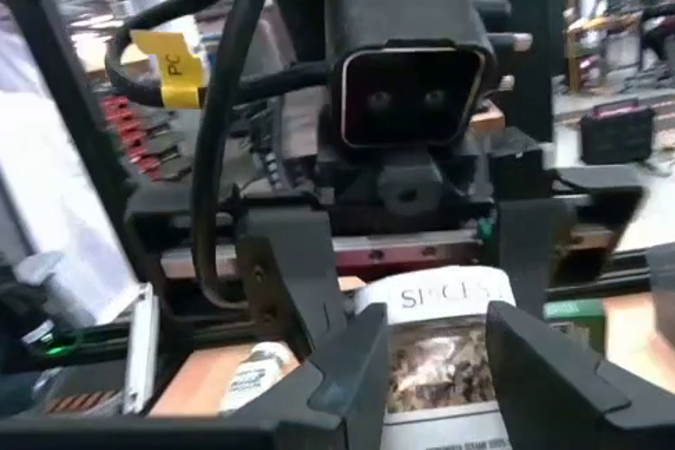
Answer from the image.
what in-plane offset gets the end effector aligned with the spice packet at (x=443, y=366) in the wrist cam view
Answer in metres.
0.003 right / 0.012 down
